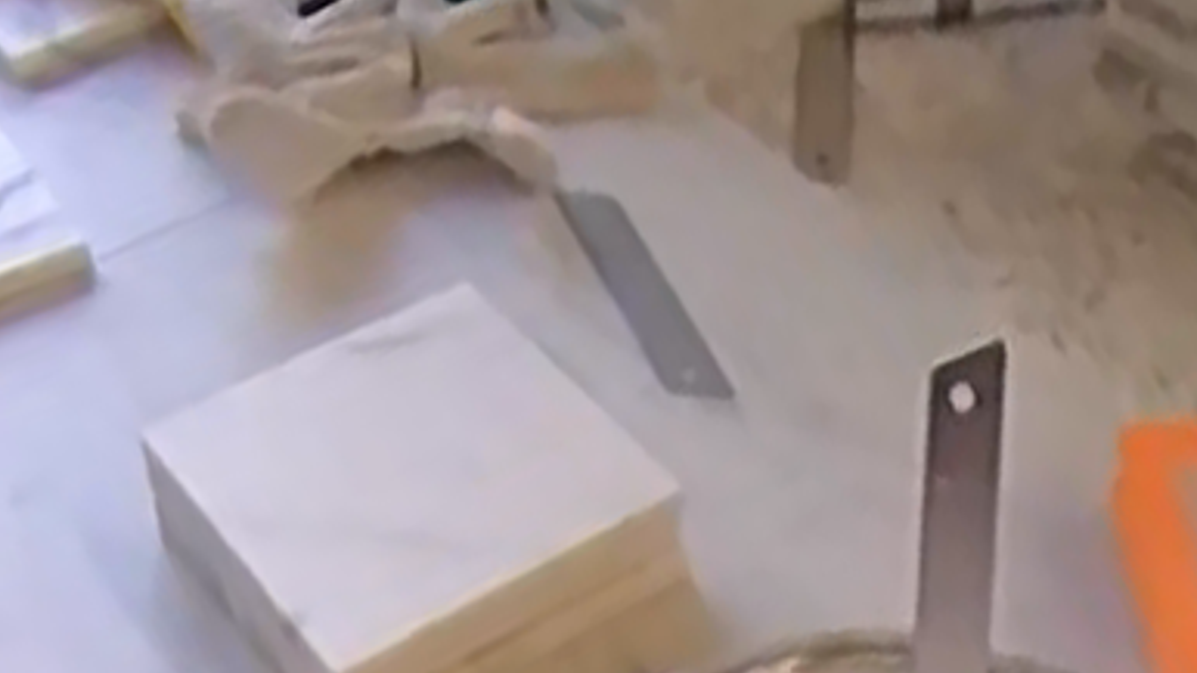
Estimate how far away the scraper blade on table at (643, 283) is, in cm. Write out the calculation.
Edge pixels: (582, 190), (705, 399)
Physical size ≈ 7.2 cm
Size in the image = √((705 - 582)² + (399 - 190)²) = 243 px
Focal length ≈ 2190 px
Distance from the camera = focal length · physical size / size in the image = 2190 · 7.2 / 243 = 64.9 cm
